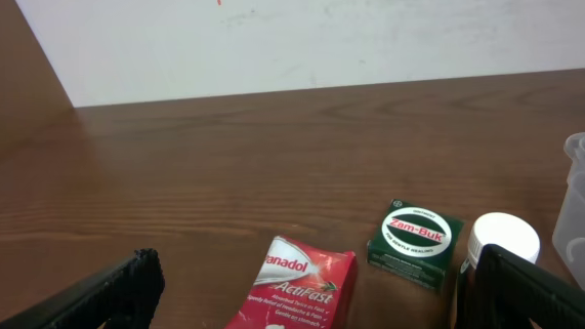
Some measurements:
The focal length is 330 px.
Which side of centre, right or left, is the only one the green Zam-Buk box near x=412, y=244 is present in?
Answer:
Right
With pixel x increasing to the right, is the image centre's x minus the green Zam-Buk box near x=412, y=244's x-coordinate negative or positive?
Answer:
Negative
